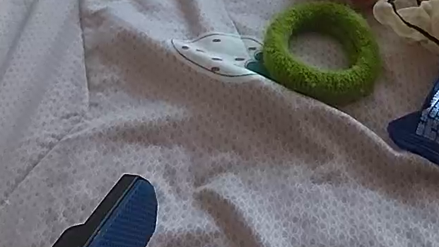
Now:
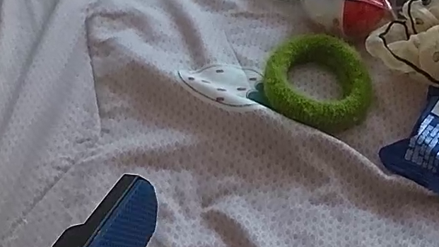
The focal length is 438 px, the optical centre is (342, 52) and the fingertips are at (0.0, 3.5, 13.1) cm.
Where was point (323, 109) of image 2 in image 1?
[327, 79]
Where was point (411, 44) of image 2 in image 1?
[423, 10]
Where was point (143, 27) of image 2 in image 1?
out of view
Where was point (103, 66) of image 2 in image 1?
[94, 38]
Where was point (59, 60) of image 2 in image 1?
[49, 33]
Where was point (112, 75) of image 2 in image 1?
[102, 46]
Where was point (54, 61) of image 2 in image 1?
[43, 34]
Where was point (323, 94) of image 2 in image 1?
[328, 64]
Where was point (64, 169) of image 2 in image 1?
[49, 146]
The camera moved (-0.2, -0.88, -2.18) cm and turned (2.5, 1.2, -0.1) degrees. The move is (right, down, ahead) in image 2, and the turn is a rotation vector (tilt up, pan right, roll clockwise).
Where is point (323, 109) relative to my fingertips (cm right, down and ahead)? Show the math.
Match in image 1: (327, 79)
Lens distortion: small
With the camera's turn undone = (327, 79) rotated by (-2.5, -1.2, 0.1) degrees = (318, 98)
Disparity in y = 98 - 109 = -11 px
Pixels from centre = 98 - 52 = 46 px
Depth = (focal length * move down - pixels from centre * move ahead) / disparity = (438 * (-0.88) - 46 * (-2.18)) / (-11) = (-385.44 - (-100.28)) / (-11) = -285.16 / (-11) = 25.9 cm
Right of the camera = (x - centre x) * depth / focal length = (323 - 342) * 25.9 / 438 = -1.1 cm
Down from the camera = (y - centre y) * depth / focal length = (109 - 52) * 25.9 / 438 = 3.4 cm
From the fingertips = (right, down, depth) - fingertips = (-1.1, 3.4, 25.9) - (0.0, 3.5, 13.1) = (-1.1, -0.1, 12.8) cm
Between the fingers? no
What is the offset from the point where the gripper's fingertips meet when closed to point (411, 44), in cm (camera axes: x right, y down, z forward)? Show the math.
Match in image 1: (423, 10)
Lens distortion: small
With the camera's turn undone = (423, 10) rotated by (-2.5, -1.2, 0.1) degrees = (413, 29)
Disparity in y = 29 - 44 = -15 px
Pixels from centre = 29 - 52 = -23 px
Depth = (focal length * move down - pixels from centre * move ahead) / disparity = (438 * (-0.88) - (-23) * (-2.18)) / (-15) = (-385.44 - 50.14) / (-15) = -435.58 / (-15) = 29.0 cm
Right of the camera = (x - centre x) * depth / focal length = (411 - 342) * 29.0 / 438 = 4.6 cm
Down from the camera = (y - centre y) * depth / focal length = (44 - 52) * 29.0 / 438 = -0.5 cm
From the fingertips = (right, down, depth) - fingertips = (4.6, -0.5, 29.0) - (0.0, 3.5, 13.1) = (4.6, -4.0, 15.9) cm
Between the fingers? no
